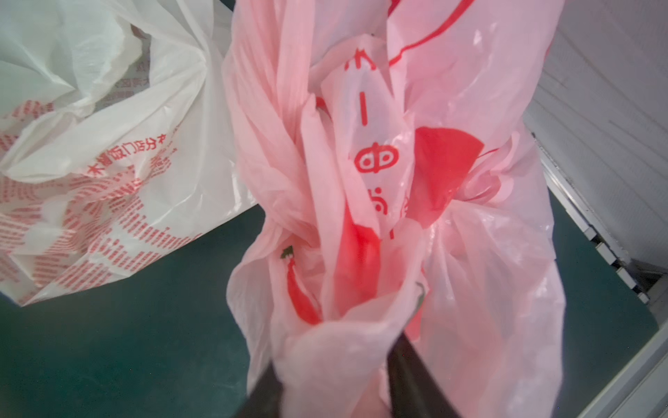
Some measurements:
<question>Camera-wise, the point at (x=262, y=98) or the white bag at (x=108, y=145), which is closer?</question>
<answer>The point at (x=262, y=98).</answer>
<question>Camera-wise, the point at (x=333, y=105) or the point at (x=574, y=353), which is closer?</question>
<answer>The point at (x=333, y=105).</answer>
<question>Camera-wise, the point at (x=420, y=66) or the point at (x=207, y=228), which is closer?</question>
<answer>The point at (x=420, y=66).</answer>
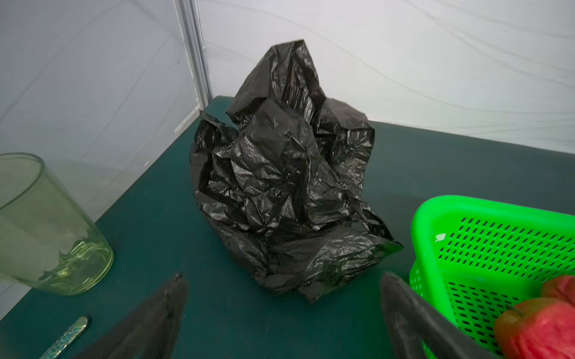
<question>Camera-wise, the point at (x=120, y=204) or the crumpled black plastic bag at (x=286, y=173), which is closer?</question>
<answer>The crumpled black plastic bag at (x=286, y=173).</answer>
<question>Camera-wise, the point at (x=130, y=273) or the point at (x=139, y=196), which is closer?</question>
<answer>The point at (x=130, y=273).</answer>
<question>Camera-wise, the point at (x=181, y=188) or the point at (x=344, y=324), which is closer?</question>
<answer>The point at (x=344, y=324).</answer>
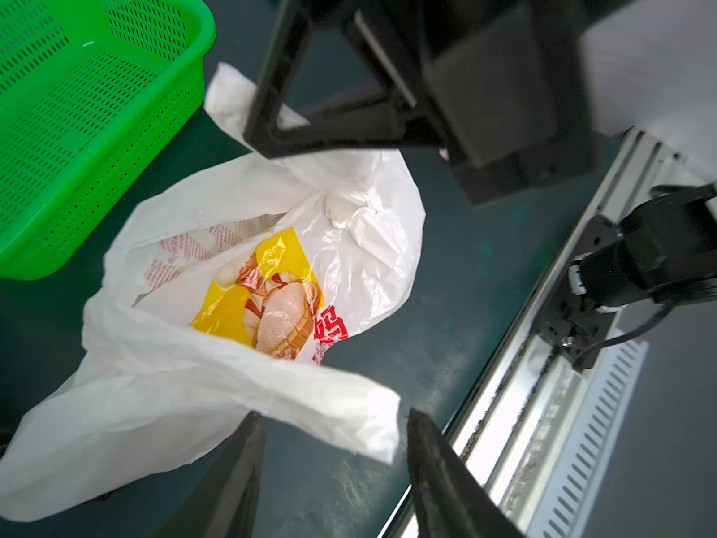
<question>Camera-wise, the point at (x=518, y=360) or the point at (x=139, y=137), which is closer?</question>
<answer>The point at (x=139, y=137).</answer>
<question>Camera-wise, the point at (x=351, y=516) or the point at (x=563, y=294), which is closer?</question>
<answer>The point at (x=351, y=516).</answer>
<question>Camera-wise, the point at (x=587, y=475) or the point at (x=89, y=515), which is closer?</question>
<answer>The point at (x=89, y=515).</answer>
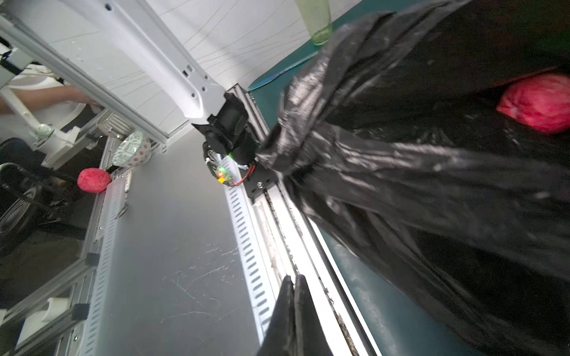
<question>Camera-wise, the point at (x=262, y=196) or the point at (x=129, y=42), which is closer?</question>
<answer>The point at (x=129, y=42).</answer>
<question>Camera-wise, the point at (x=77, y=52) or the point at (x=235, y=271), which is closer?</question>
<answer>The point at (x=235, y=271).</answer>
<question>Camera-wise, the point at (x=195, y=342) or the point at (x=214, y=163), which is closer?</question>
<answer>The point at (x=195, y=342).</answer>
